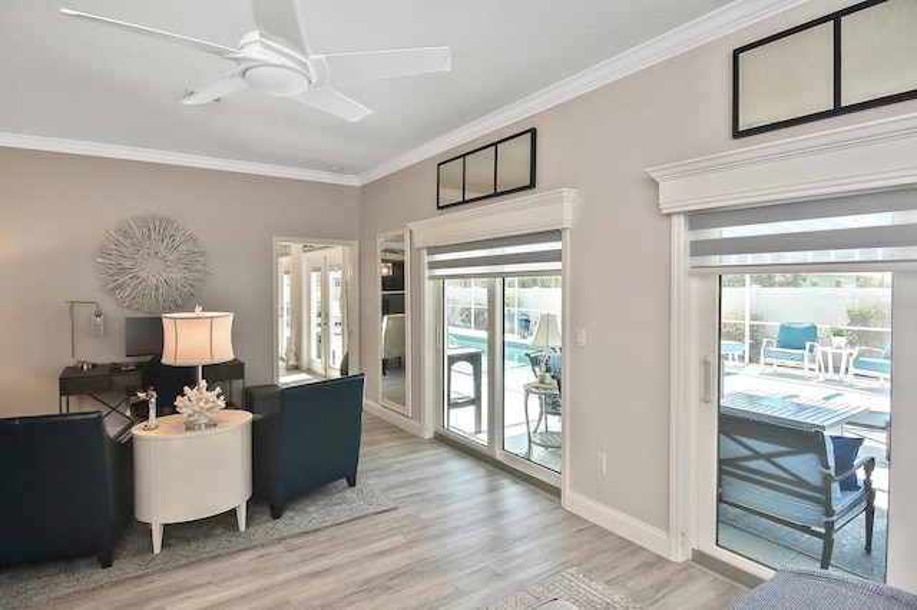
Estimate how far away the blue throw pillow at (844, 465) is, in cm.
228.3
